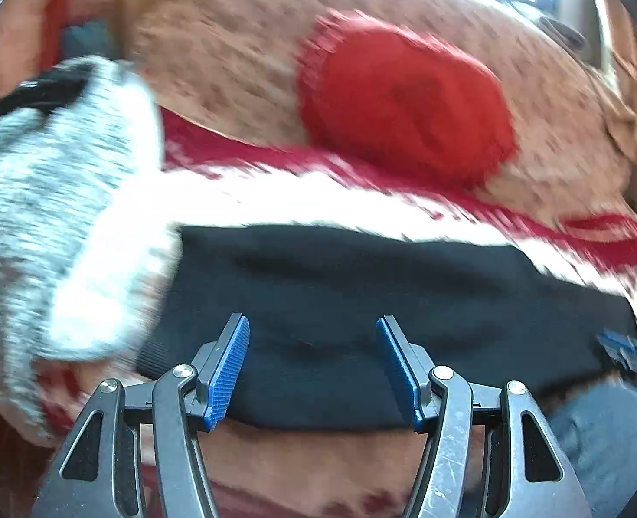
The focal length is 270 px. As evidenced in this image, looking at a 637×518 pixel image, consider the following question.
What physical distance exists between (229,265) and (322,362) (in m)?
0.079

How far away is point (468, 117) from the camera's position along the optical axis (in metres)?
0.352

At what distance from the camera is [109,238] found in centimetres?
16.9

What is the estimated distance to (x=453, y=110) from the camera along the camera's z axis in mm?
347

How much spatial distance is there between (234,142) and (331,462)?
42.4cm

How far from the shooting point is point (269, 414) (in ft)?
0.348

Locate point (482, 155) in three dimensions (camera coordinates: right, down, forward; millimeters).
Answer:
(299, -185, 390)

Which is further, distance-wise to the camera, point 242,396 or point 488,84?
point 488,84

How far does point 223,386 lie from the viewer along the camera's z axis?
0.076 meters

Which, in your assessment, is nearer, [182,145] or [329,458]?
[329,458]

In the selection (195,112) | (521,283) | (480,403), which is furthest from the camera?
(195,112)

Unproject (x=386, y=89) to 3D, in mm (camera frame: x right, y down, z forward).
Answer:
(107, -262, 344)

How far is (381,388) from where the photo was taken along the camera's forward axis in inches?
4.89

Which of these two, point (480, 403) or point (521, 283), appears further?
point (521, 283)

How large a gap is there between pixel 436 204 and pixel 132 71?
1.931 ft

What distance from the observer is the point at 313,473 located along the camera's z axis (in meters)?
0.117

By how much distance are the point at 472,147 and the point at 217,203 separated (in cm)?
41.6

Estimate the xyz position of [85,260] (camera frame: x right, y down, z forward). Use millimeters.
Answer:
(-185, 2, 152)

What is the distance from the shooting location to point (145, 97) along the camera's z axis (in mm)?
306

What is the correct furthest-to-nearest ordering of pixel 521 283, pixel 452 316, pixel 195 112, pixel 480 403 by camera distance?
pixel 195 112
pixel 521 283
pixel 452 316
pixel 480 403

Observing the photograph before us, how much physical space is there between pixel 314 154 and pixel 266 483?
366 mm

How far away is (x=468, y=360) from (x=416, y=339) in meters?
0.041

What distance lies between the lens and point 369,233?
182 millimetres
